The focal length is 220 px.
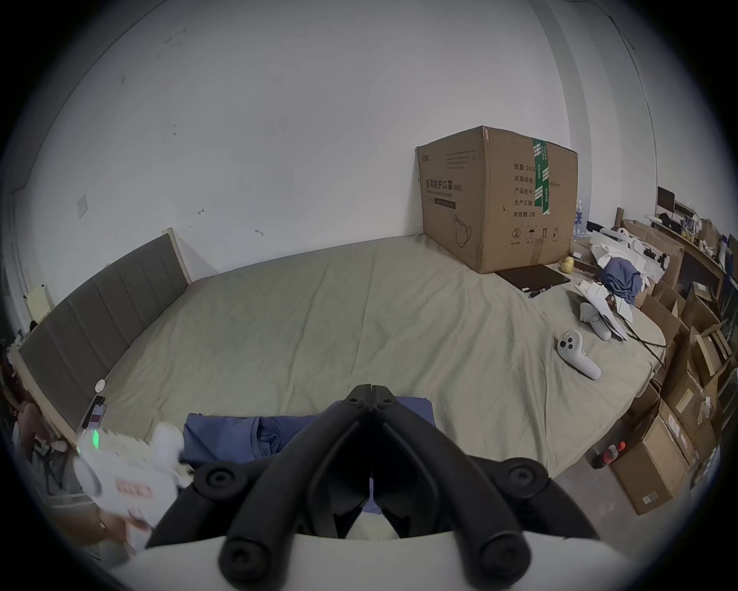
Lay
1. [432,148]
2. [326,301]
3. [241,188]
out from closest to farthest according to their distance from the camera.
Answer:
[326,301] → [432,148] → [241,188]

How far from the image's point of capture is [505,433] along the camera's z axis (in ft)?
0.804

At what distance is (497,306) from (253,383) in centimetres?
62.2

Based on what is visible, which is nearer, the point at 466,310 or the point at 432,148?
the point at 466,310

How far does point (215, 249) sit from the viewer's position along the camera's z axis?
107.9cm

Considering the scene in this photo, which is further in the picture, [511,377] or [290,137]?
[290,137]

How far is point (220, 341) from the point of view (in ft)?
1.736

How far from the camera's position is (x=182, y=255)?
1038mm

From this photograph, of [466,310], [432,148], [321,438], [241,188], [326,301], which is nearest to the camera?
[321,438]

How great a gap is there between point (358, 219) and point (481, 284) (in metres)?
0.761

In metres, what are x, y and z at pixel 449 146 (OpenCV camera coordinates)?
(0.312, -0.574, 0.676)

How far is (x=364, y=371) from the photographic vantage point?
404mm

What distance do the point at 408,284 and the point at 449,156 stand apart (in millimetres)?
547

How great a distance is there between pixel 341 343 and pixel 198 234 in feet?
3.894

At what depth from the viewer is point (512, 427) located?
0.250 meters

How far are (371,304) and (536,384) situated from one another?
0.452m

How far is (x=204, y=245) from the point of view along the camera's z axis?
3.448ft

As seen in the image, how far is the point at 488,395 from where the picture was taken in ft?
1.022

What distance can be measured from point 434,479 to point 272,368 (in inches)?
18.09

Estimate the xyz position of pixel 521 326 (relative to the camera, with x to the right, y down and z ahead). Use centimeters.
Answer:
(36.5, 7.2, 43.9)

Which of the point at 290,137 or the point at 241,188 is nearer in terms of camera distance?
the point at 290,137

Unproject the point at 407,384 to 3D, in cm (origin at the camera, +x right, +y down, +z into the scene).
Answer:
(6.9, 15.7, 36.5)

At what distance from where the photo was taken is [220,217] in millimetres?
1001
